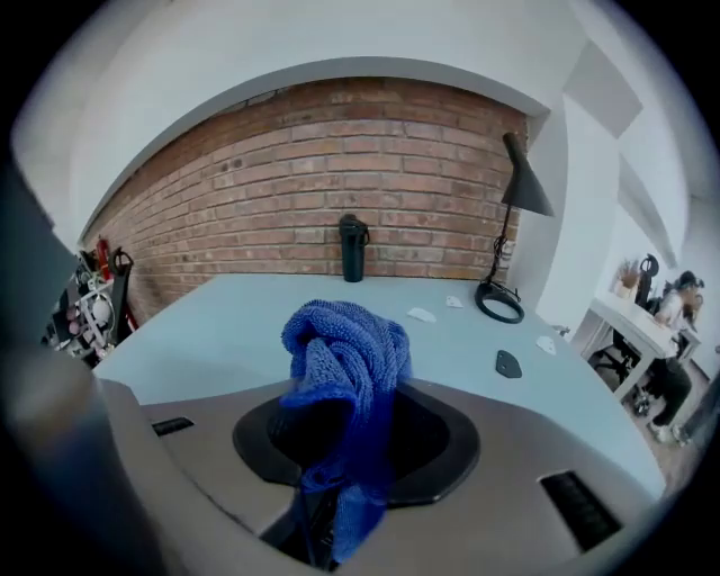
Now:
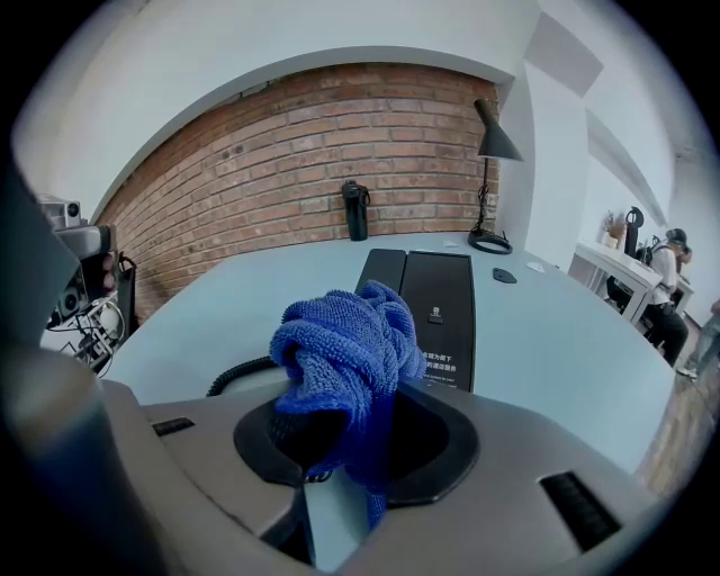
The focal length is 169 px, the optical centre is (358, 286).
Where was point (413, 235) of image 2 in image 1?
[414, 280]
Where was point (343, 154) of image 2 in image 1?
[346, 182]
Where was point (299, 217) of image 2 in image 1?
[292, 246]
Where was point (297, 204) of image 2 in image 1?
[291, 231]
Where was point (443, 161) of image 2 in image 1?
[459, 200]
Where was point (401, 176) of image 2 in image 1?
[408, 213]
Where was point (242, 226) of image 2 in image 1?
[234, 246]
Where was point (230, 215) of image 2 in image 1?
[223, 232]
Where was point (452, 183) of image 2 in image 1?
[466, 227]
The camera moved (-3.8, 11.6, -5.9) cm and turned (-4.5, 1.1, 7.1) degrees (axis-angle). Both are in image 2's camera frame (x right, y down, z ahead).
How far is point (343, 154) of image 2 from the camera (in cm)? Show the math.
Same point in image 1: (346, 182)
Lens distortion: too large to triangulate
Depth ~ 52.8 cm
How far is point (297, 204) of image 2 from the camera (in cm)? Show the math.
Same point in image 1: (291, 231)
Lens distortion: too large to triangulate
Depth ~ 61.7 cm
